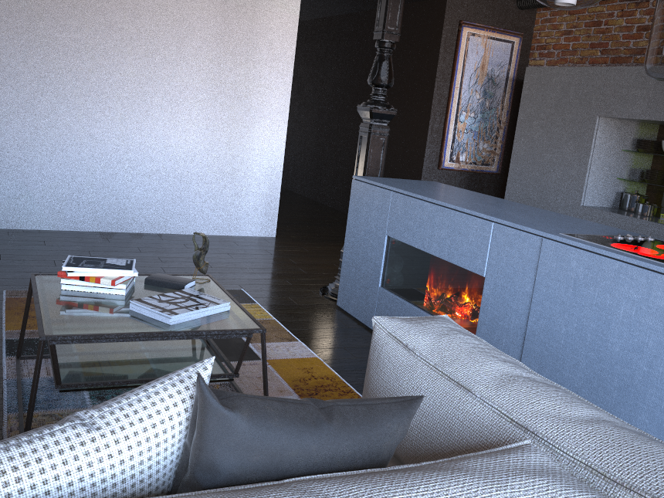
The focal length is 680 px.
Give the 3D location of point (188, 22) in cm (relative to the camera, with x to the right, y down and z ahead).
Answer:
(-118, -186, 560)

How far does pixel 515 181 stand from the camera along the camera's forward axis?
6.25m

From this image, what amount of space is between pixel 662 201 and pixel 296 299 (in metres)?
2.98

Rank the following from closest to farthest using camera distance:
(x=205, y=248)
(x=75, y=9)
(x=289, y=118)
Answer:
(x=205, y=248)
(x=75, y=9)
(x=289, y=118)

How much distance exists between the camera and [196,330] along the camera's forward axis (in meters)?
2.39

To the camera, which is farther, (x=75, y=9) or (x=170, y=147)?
(x=170, y=147)

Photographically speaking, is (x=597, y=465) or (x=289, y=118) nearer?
(x=597, y=465)

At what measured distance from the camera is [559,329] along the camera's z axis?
2.63 m

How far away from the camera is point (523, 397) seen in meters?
1.49

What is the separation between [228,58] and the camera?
581 cm

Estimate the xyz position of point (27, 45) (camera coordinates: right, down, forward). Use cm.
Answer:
(-230, -154, 514)

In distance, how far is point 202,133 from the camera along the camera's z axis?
19.2ft

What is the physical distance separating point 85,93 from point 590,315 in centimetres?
435

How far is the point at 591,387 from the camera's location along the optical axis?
2.48 meters

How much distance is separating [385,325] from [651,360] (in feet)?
3.18

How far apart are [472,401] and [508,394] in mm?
81

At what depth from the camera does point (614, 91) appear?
5258 millimetres

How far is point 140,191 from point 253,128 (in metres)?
1.12

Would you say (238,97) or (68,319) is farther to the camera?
(238,97)

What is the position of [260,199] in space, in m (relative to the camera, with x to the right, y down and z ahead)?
(-0.65, -0.45, 6.23)

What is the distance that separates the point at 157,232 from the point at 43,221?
0.92m

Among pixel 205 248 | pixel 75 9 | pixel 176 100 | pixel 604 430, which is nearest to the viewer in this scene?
pixel 604 430

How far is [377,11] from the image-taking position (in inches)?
170
